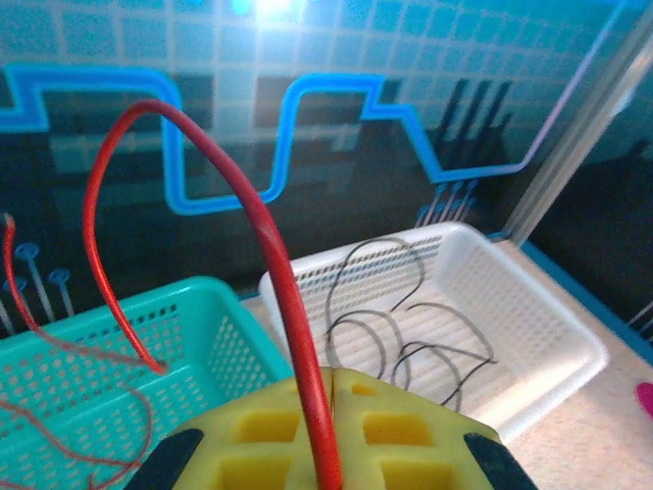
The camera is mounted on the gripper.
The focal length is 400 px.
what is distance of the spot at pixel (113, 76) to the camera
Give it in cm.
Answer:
31.0 centimeters
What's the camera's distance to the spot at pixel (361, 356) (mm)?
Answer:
499 millimeters
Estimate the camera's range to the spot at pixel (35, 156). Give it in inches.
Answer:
12.6 inches
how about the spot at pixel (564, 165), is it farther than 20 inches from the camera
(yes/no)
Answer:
yes
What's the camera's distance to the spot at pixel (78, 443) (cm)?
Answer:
36.5 centimeters
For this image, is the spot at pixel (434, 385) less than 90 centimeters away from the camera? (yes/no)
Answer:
yes
